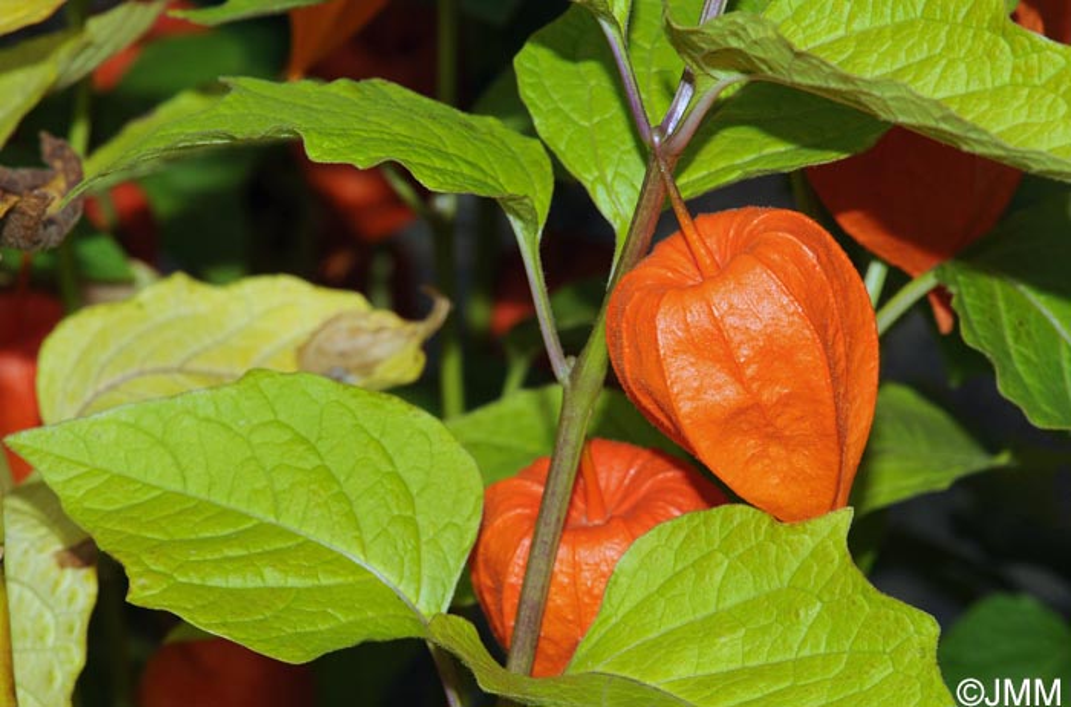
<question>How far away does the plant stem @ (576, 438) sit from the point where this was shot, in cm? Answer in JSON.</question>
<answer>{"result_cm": 39.7}</answer>
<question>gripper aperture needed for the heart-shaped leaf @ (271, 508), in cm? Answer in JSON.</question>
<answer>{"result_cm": 4.6}</answer>
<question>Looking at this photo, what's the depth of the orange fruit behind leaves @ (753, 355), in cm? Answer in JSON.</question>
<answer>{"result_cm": 37.2}</answer>
